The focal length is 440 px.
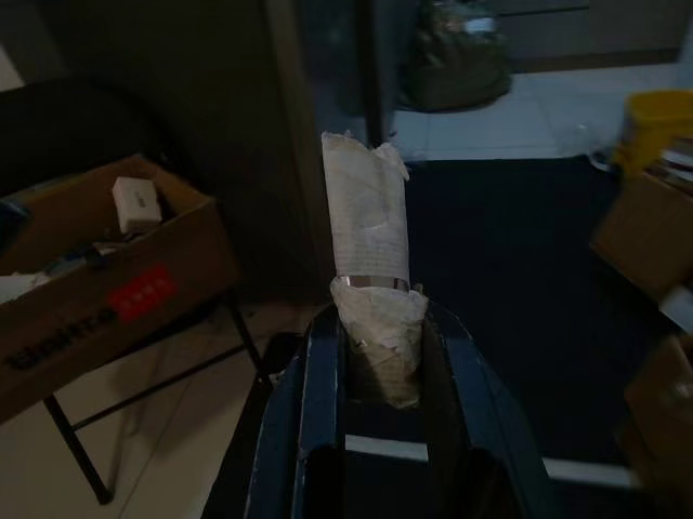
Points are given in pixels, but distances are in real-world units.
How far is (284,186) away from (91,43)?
0.452 m

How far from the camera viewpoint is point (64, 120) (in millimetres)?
854

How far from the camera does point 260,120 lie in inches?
34.59

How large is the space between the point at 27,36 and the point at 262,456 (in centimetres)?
109.9

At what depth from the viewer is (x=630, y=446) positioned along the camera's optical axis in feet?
2.518

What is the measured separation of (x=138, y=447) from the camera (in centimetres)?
95.1

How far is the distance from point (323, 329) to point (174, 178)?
30.12 inches

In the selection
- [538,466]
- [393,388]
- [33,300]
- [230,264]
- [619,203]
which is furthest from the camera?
[619,203]

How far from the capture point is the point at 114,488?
894 mm

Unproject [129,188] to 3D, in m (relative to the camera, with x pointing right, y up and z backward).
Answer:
(-0.407, 0.124, -0.840)

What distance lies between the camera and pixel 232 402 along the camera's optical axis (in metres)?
0.991

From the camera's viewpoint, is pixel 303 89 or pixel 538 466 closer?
pixel 538 466

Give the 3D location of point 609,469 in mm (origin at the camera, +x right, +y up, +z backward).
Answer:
(471, -385, -784)

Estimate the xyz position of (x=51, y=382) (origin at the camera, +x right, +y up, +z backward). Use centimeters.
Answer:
(-41.7, -18.3, -63.2)

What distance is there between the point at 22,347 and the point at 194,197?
317mm

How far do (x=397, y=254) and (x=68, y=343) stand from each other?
67.2cm

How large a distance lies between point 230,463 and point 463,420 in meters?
0.951

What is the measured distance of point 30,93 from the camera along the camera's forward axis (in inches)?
33.72

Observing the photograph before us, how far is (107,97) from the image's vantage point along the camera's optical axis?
0.871 m

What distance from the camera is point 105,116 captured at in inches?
34.14

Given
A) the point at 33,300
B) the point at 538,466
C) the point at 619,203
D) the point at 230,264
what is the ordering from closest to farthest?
the point at 538,466
the point at 33,300
the point at 230,264
the point at 619,203

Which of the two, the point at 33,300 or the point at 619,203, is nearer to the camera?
the point at 33,300

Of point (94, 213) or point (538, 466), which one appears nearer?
point (538, 466)
